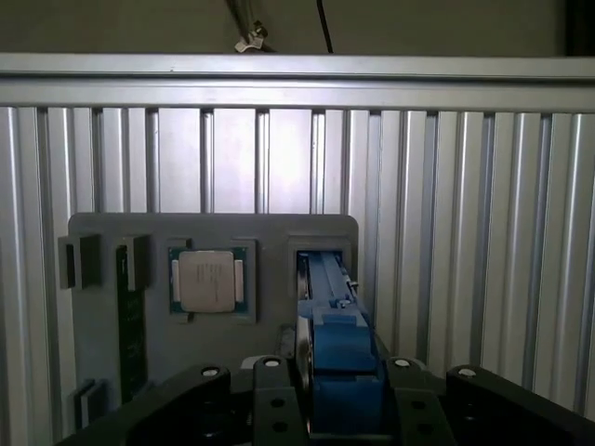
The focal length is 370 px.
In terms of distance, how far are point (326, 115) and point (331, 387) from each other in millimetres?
192

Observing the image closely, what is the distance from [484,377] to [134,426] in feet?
0.312

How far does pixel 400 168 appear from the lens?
0.258 metres

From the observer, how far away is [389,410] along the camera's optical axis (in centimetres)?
10.7

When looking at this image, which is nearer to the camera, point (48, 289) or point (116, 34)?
point (48, 289)

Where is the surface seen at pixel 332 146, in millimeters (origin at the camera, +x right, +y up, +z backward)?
(24, 57, -257)

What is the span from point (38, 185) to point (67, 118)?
0.174 ft

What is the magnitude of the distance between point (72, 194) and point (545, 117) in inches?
13.47

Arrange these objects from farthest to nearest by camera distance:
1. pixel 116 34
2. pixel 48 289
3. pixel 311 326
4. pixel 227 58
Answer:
pixel 116 34, pixel 48 289, pixel 227 58, pixel 311 326

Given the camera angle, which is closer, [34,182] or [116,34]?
[34,182]

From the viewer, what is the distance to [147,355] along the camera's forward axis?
0.866 ft

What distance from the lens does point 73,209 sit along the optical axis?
26.4 centimetres

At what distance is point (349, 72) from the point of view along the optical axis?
250 mm

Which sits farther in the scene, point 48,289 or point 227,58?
point 48,289

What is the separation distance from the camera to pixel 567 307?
0.264 m

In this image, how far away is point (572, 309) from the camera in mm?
264

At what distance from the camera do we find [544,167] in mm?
257

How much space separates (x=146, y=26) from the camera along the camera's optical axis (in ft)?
3.033

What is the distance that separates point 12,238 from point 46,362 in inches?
3.81

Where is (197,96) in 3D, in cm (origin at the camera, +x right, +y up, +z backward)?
(-7.0, 9.1, -25.4)

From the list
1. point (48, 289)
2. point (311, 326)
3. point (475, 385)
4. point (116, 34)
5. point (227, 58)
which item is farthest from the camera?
point (116, 34)

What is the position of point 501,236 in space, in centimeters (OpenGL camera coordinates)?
(14.5, -0.6, -26.1)

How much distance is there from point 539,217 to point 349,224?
0.450 feet
